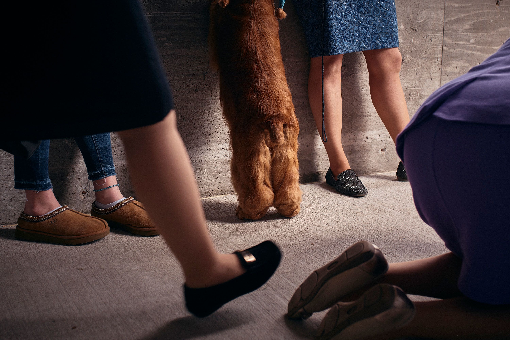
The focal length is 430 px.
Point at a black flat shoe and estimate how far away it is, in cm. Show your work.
Location: (238, 285)
Endpoints: (190, 311), (279, 251)
Span in the image = √((279 − 190)² + (311 − 251)²) = 107 px
Actual span ≈ 21.3 cm
Depth = focal length × actual span ÷ span in the image = 430 × 21.3 ÷ 107 = 85.6 cm
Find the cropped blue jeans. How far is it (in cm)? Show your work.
Location: (41, 156)
Endpoints: (14, 175), (111, 151)
Span in the image = √((111 − 14)² + (175 − 151)²) = 100 px
Actual span ≈ 31.9 cm
Depth = focal length × actual span ÷ span in the image = 430 × 31.9 ÷ 100 = 137.2 cm
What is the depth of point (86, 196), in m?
1.61
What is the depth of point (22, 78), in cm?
67.4
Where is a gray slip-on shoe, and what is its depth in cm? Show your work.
Location: (337, 279)
Endpoints: (287, 313), (381, 252)
Span in the image = √((381 − 287)² + (313 − 252)²) = 112 px
Actual span ≈ 22.0 cm
Depth = focal length × actual span ÷ span in the image = 430 × 22.0 ÷ 112 = 84.5 cm
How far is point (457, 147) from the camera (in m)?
0.73
